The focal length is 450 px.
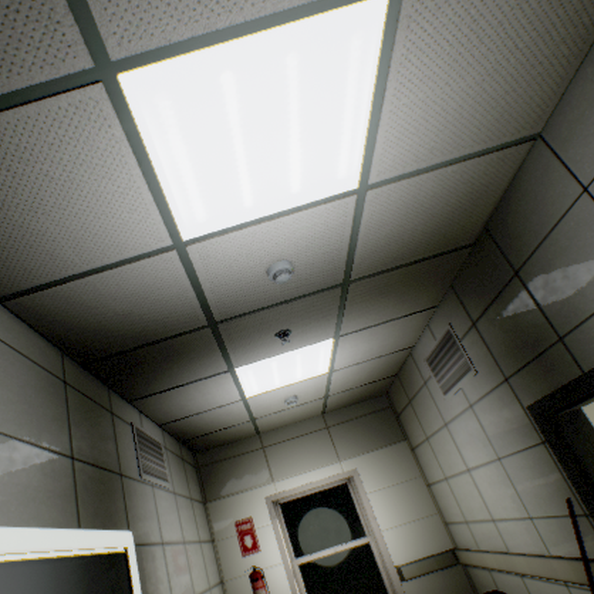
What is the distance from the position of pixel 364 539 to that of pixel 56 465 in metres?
5.08

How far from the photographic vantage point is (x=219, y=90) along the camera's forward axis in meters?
1.65

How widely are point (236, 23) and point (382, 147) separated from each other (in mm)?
986

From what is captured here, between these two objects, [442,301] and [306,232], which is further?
[442,301]

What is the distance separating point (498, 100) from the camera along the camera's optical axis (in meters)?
2.26

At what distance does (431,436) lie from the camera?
5.70 meters

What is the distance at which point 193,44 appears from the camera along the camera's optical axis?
1.49m

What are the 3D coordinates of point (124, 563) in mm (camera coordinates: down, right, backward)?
(1720, -1121, -2773)

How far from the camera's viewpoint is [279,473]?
6.49m

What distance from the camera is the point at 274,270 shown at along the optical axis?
277 centimetres

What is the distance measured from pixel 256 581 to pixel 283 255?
489 cm

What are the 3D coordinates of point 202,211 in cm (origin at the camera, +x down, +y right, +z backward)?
(-41, -47, -216)

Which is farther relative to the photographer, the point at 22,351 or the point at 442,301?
the point at 442,301

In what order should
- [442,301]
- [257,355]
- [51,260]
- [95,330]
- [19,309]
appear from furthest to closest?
[442,301], [257,355], [95,330], [19,309], [51,260]

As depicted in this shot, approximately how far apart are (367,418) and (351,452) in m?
0.56

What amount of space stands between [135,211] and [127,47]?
748 mm

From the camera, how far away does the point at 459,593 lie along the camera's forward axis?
5879 millimetres

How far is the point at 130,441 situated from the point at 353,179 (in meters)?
2.83

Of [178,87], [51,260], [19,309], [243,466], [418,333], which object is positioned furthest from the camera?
[243,466]

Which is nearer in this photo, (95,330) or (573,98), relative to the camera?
(573,98)

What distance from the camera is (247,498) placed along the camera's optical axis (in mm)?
6331

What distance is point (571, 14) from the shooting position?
1.98 metres

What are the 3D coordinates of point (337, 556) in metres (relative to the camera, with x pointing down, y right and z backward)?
(3.48, 0.50, -6.15)
